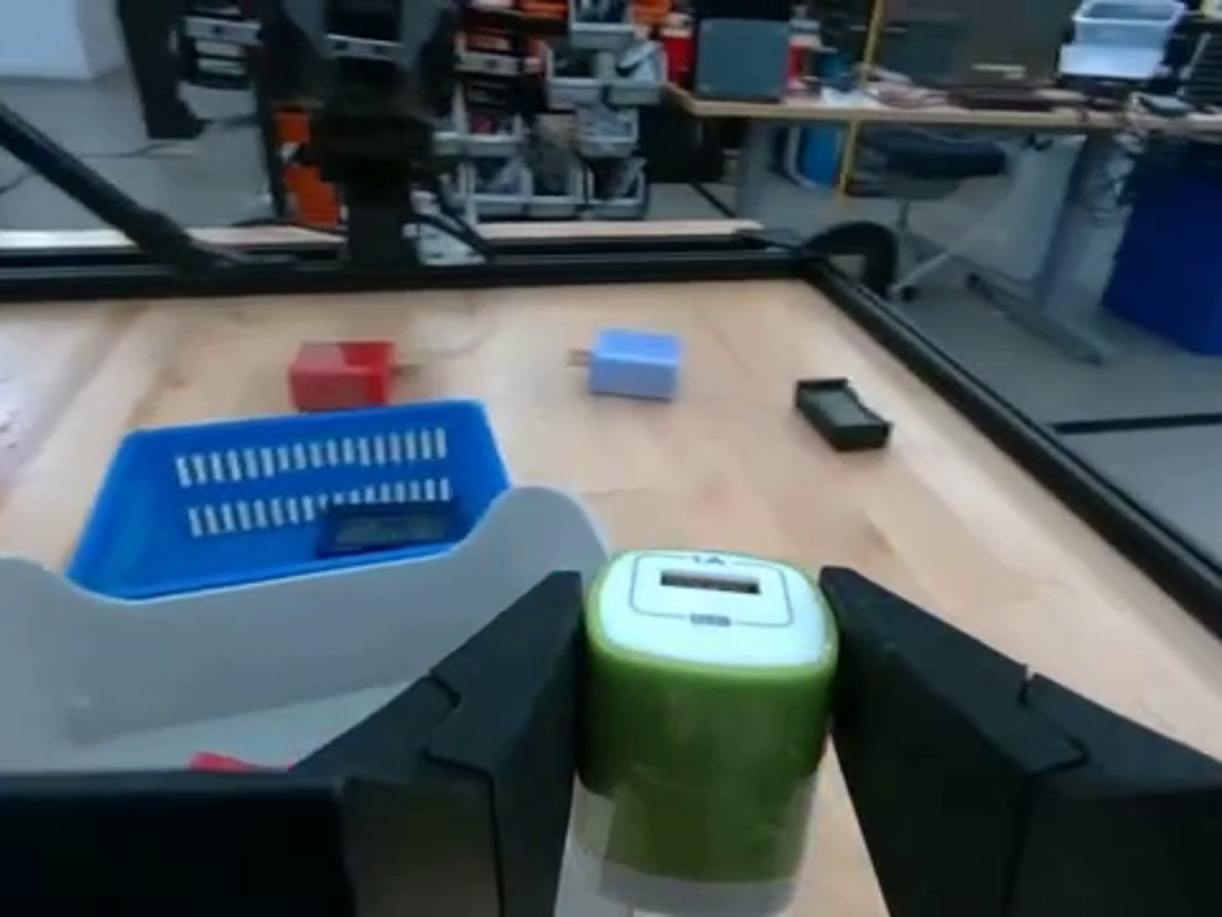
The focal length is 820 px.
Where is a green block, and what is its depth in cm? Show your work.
Position in the image: (701, 689)
Opposite edges: (582, 727), (823, 741)
Span in pixels = sqrt((823 - 582)^2 + (741 - 727)^2) = 241 px
Actual span: about 2.6 cm
Distance = focal length * actual span / span in pixels = 820 * 2.6 / 241 = 8.8 cm
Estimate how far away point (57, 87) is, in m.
4.217
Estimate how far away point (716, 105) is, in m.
2.035
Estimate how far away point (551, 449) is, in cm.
45.2
